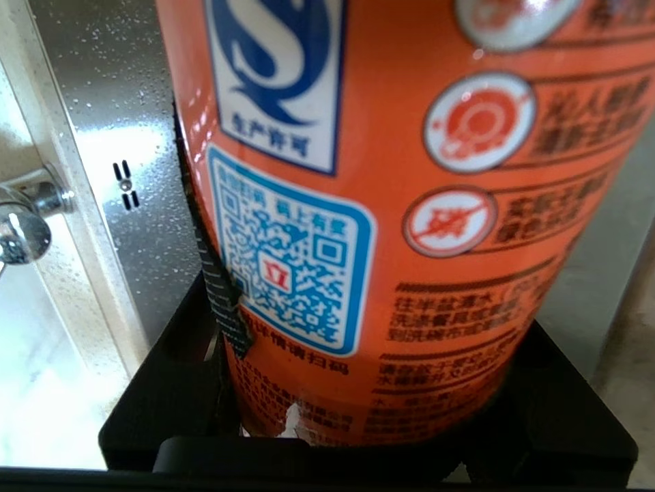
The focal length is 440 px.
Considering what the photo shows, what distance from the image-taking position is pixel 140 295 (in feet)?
1.533

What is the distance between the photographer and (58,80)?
1.117 feet

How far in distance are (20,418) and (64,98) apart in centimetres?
41.0

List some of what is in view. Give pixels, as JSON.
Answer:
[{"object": "orange detergent bottle", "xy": [383, 206]}]

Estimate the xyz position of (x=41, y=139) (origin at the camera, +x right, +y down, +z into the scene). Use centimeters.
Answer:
(-27.7, -10.3, 41.3)

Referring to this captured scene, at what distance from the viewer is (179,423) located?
0.073 metres

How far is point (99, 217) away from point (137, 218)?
0.119 feet

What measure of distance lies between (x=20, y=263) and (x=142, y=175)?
0.134m

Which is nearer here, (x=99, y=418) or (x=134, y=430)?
(x=134, y=430)

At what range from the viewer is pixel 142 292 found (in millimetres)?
467

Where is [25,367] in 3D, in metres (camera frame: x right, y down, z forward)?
(-0.361, 0.145, 0.504)

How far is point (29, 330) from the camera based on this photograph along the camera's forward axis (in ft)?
1.620

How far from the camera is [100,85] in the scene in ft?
1.196

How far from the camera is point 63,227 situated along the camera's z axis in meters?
0.476

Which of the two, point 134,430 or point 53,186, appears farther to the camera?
point 53,186

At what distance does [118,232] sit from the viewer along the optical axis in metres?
0.423

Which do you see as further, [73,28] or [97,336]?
[97,336]

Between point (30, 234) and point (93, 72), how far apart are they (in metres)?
0.142
